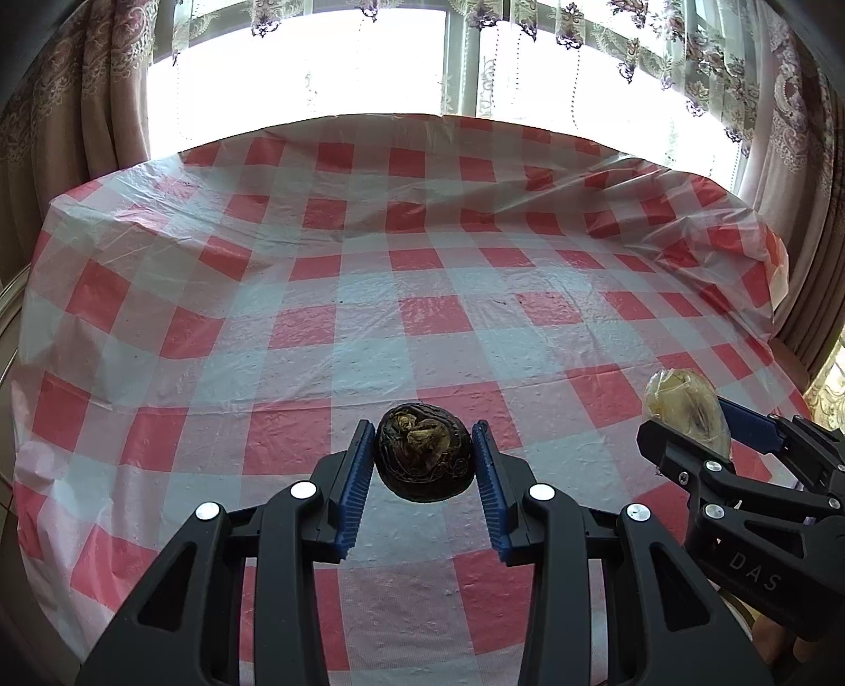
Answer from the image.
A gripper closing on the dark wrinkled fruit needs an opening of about 3.3 cm.
